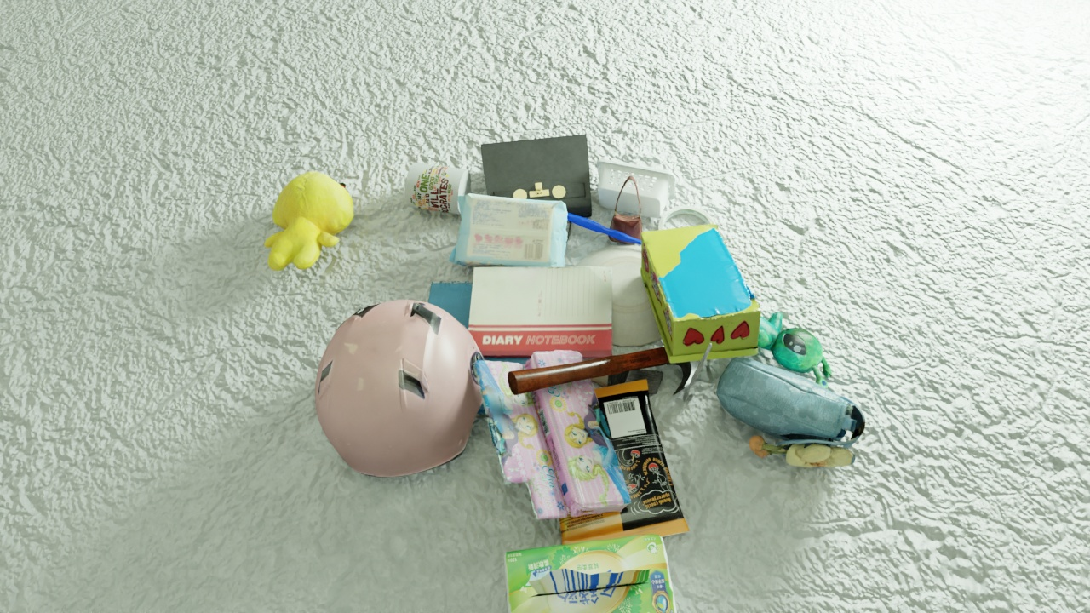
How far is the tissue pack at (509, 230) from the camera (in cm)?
121.8
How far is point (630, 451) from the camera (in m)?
1.022
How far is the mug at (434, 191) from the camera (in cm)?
130.2
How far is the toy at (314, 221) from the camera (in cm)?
125.4
